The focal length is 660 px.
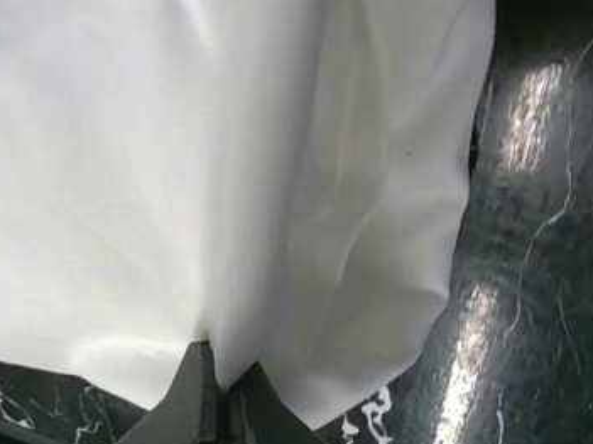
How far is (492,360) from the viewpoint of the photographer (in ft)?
0.722

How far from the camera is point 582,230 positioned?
0.599ft

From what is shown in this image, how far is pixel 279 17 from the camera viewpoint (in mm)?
123

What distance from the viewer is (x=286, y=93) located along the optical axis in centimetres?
12.7

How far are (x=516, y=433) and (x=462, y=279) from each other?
7.1cm

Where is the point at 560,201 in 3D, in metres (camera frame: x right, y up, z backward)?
(0.068, 0.005, -0.180)

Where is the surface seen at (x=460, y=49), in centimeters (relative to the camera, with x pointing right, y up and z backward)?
(3.6, 3.8, -15.5)

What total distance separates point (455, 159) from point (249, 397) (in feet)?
0.302

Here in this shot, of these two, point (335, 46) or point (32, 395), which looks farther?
point (32, 395)

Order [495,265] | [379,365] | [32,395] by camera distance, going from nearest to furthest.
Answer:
[379,365], [495,265], [32,395]

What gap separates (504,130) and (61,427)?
0.992 ft

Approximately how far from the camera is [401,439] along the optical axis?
26.1 centimetres

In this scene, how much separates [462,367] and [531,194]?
2.85 inches

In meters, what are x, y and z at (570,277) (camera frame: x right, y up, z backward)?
(0.076, -0.016, -0.192)

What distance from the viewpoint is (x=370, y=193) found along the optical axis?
0.166m

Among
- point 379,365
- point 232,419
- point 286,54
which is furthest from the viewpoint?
point 379,365

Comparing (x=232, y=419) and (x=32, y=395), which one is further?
(x=32, y=395)

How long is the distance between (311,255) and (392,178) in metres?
0.029

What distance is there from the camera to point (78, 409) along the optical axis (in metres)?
0.343

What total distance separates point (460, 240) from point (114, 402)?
0.682ft

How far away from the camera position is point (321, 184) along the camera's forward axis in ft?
0.516

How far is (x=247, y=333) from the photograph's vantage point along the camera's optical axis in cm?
12.9
